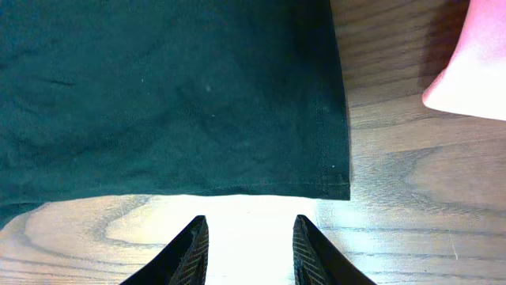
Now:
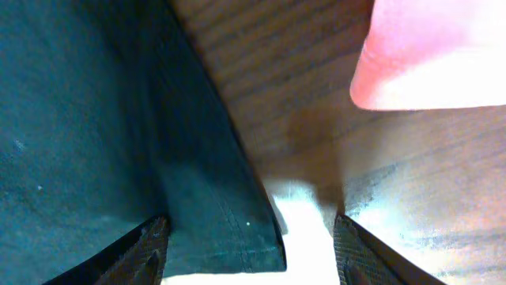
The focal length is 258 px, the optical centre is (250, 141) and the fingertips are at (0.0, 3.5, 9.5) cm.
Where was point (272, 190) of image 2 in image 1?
[354, 148]
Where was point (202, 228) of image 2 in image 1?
[301, 165]
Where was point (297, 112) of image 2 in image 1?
[384, 103]
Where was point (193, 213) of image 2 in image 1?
[300, 153]
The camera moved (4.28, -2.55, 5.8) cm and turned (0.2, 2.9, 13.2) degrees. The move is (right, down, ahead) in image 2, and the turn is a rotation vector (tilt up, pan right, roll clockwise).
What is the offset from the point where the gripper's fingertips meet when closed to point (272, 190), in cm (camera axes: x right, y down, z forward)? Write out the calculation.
Match in image 1: (354, 148)
Lens distortion: small
Without the rotation = (354, 148) rotated by (-0.2, -2.9, -13.2) degrees = (338, 127)
Parallax in x = 338 − 272 = 66 px
Pixels from centre = 338 − 250 = 88 px
Depth = (focal length × move right − pixels from centre × move ahead) ÷ parallax = (258 × 4.28 − 88 × 5.8) ÷ 66 = (1104.24 − 510.4) ÷ 66 = 593.84 ÷ 66 = 9.0 cm
Right of the camera = (x − centre x) × depth ÷ focal length = (272 − 250) × 9.0 ÷ 258 = 0.8 cm
Down from the camera = (y − centre y) × depth ÷ focal length = (190 − 141) × 9.0 ÷ 258 = 1.7 cm
From the fingertips = (right, down, depth) − fingertips = (0.8, 1.7, 9.0) − (0.0, 3.5, 9.5) = (0.8, -1.8, -0.5) cm
Between the fingers? no
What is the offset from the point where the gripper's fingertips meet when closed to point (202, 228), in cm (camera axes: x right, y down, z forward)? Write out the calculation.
Match in image 1: (301, 165)
Lens distortion: small
Without the rotation = (301, 165) rotated by (-0.2, -2.9, -13.2) degrees = (292, 155)
Parallax in x = 292 − 202 = 90 px
Pixels from centre = 292 − 250 = 42 px
Depth = (focal length × move right − pixels from centre × move ahead) ÷ parallax = (258 × 4.28 − 42 × 5.8) ÷ 90 = (1104.24 − 243.6) ÷ 90 = 860.64 ÷ 90 = 9.6 cm
Right of the camera = (x − centre x) × depth ÷ focal length = (202 − 250) × 9.6 ÷ 258 = -1.8 cm
Down from the camera = (y − centre y) × depth ÷ focal length = (228 − 141) × 9.6 ÷ 258 = 3.2 cm
From the fingertips = (right, down, depth) − fingertips = (-1.8, 3.2, 9.6) − (0.0, 3.5, 9.5) = (-1.8, -0.3, 0.1) cm
Between the fingers? yes
